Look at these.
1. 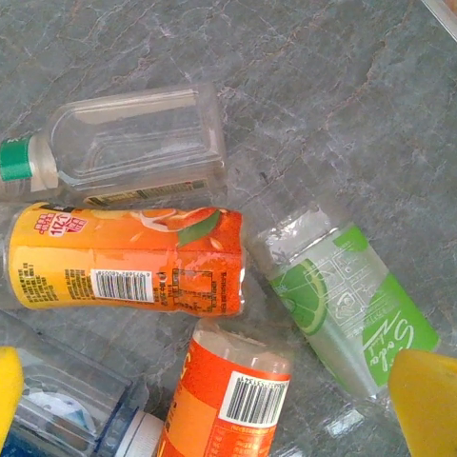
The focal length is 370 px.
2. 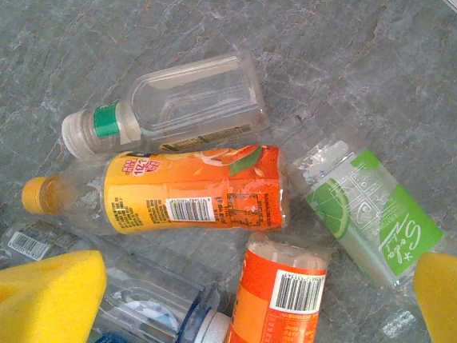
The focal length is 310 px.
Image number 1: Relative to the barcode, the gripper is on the right.
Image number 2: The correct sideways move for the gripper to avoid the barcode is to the left.
